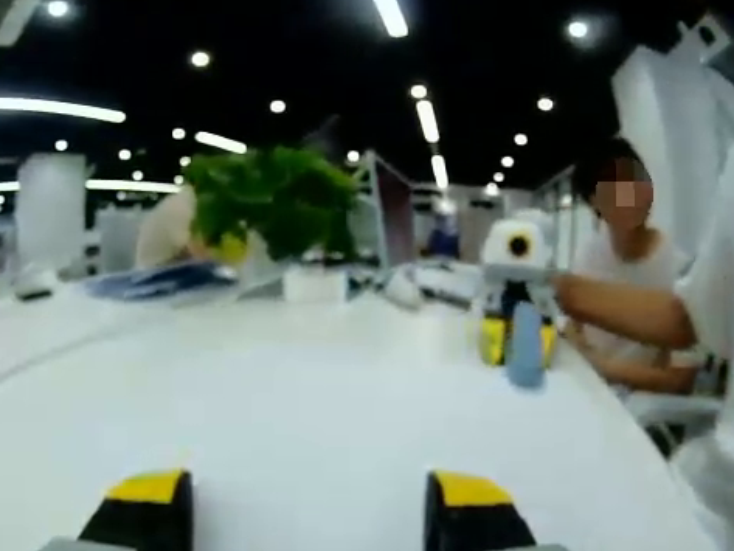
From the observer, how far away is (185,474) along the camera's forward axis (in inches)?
3.42

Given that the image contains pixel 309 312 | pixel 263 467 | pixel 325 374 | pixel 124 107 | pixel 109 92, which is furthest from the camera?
pixel 124 107

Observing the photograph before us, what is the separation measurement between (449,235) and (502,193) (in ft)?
4.35

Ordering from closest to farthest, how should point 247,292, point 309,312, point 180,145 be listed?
point 309,312
point 247,292
point 180,145

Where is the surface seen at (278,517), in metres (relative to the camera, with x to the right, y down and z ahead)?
(-0.030, 0.086, 0.092)

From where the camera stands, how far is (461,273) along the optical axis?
93.7cm

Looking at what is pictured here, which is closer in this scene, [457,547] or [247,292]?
[457,547]

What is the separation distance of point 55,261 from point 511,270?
17.387 feet

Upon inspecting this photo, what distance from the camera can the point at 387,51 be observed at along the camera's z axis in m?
2.90

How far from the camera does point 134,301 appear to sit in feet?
1.47

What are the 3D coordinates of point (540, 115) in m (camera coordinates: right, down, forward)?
(2.379, -2.208, 3.656)

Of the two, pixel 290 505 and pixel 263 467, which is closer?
pixel 290 505

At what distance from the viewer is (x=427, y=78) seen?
3354 mm

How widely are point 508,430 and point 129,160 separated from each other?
20.755 ft

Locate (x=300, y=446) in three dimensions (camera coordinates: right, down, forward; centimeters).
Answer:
(-3.1, 8.1, 14.1)

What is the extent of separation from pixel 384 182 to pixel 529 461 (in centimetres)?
58.1

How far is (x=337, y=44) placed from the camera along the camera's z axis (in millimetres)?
2773

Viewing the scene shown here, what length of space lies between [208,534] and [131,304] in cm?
48.0

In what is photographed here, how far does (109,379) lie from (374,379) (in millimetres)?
199

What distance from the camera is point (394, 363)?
0.26 metres

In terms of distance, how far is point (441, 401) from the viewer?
19.7cm

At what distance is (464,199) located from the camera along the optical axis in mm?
5926

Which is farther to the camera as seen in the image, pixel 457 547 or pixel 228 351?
pixel 228 351
